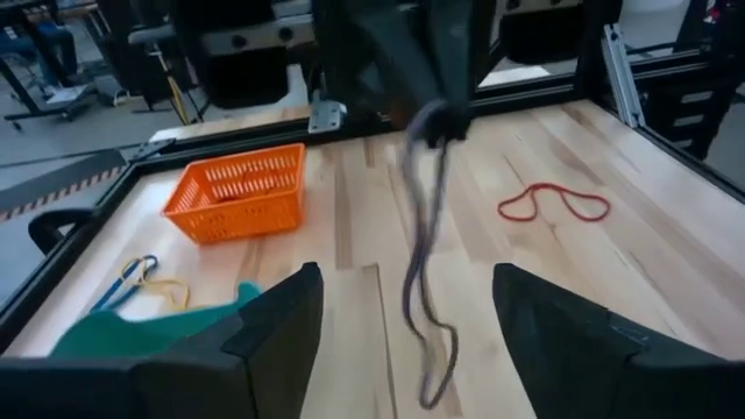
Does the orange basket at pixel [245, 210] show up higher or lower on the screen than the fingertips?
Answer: higher
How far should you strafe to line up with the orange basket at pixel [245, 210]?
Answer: left by 15.3 centimeters
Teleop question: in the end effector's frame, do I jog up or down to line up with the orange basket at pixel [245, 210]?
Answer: down
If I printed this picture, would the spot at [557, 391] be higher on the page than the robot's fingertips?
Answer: no
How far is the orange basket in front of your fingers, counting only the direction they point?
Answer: around 28.7 centimeters
